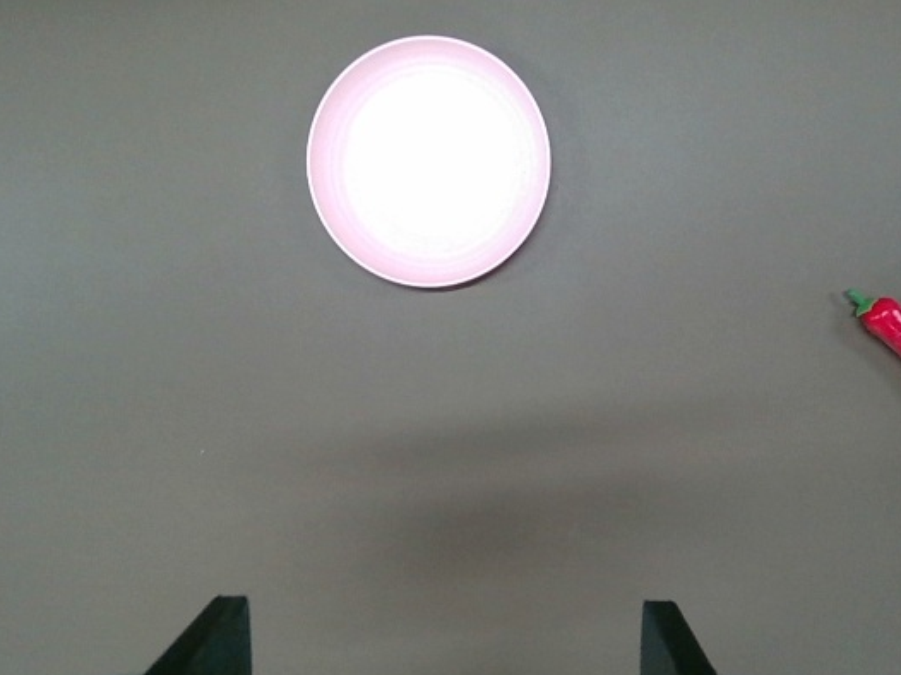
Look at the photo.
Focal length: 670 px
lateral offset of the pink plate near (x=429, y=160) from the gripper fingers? left: 41 mm
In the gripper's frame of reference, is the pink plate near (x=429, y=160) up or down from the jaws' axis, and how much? up: 194 mm
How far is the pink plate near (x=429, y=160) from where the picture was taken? 546 mm
